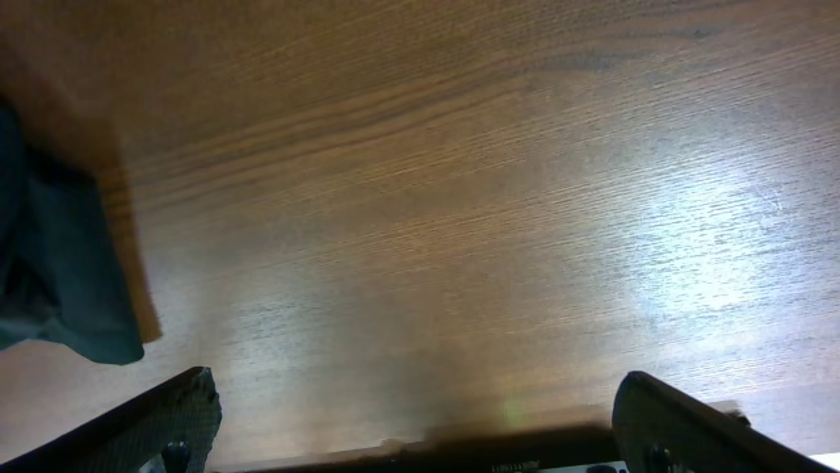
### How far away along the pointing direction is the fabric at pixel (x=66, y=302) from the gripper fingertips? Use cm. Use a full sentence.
Ignoring sideways offset, the fabric is ahead of the fingertips along the gripper's pointing direction by 21.3 cm.

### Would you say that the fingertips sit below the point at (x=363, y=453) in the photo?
No.

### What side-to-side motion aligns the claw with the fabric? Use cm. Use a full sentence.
To line the gripper up with the fabric, it needs to move 28.4 cm left.

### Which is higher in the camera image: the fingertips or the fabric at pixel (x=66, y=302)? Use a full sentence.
The fabric at pixel (x=66, y=302) is higher in the camera image.

